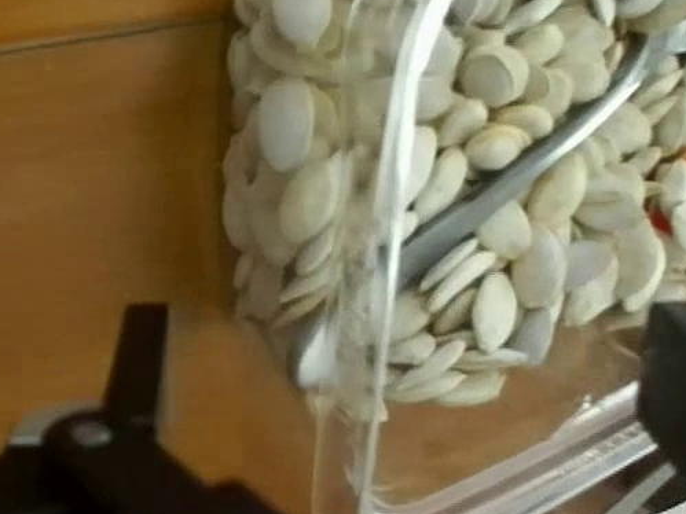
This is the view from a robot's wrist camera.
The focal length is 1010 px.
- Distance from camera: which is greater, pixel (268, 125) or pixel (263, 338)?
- Pixel (263, 338)
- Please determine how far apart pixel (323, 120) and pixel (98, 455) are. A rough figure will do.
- 3 in
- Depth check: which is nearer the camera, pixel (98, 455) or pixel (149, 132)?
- Pixel (98, 455)
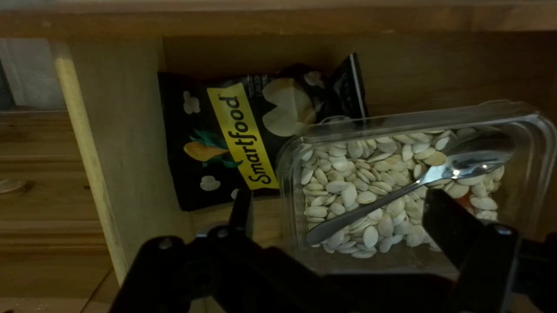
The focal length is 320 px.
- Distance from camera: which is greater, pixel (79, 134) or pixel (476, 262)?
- Pixel (79, 134)
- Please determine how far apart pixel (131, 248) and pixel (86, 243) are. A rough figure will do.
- 8 in
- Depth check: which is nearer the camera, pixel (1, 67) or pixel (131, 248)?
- Pixel (131, 248)
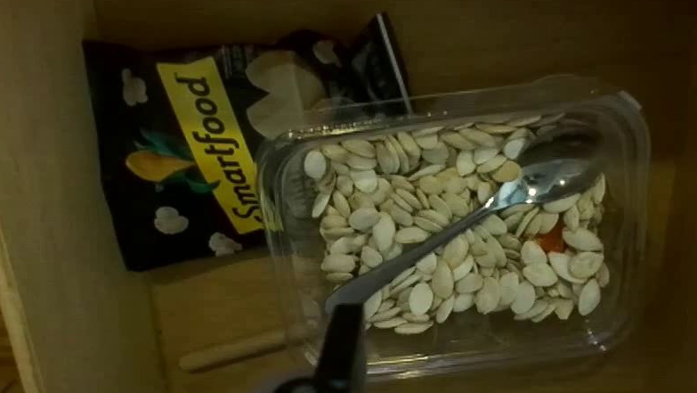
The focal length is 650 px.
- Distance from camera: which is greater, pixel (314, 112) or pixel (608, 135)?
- Pixel (314, 112)
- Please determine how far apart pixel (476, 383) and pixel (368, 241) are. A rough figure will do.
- 6 in
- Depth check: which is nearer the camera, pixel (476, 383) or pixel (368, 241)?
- Pixel (368, 241)
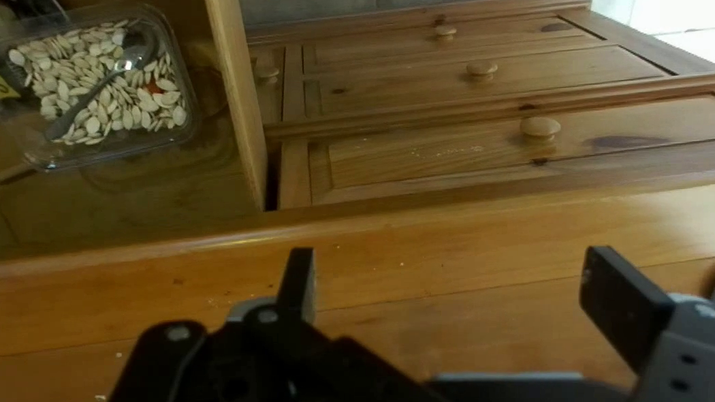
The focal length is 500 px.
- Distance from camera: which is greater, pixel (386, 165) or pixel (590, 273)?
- Pixel (386, 165)
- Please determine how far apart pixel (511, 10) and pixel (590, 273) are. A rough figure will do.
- 39 in
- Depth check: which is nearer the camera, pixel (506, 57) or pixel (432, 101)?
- Pixel (432, 101)
